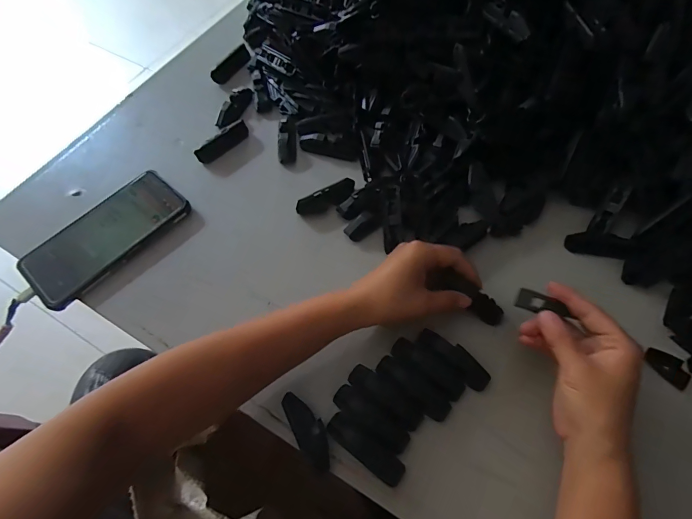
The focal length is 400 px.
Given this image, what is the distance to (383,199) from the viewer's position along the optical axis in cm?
42.7

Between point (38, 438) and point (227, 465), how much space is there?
0.973ft

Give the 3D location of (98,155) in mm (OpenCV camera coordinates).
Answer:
(-313, -132, 526)

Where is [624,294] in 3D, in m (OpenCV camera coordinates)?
(0.281, 0.035, 0.381)

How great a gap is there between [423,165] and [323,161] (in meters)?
0.124

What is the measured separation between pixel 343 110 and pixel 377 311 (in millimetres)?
275

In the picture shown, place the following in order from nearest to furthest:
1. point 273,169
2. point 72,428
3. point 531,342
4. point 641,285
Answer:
point 72,428 → point 531,342 → point 641,285 → point 273,169

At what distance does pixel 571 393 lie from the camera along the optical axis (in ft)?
0.950

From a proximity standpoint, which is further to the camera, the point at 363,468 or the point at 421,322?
the point at 421,322

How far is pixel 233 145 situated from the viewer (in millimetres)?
513

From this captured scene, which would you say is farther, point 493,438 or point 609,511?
point 493,438

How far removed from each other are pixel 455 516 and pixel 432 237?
0.845 ft

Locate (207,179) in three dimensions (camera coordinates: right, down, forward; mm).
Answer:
(-166, -97, 489)

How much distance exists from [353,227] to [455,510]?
10.92 inches

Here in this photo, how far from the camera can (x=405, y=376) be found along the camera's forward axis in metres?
0.348

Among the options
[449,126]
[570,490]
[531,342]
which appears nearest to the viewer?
[570,490]

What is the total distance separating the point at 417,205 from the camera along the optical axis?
0.423m

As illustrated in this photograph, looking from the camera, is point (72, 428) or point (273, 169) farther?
point (273, 169)

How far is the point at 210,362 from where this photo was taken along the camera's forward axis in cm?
29.7

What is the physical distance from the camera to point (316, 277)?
0.428 meters

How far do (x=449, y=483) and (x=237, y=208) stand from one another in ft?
1.175

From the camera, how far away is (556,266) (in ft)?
1.340

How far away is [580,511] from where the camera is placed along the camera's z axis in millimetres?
271
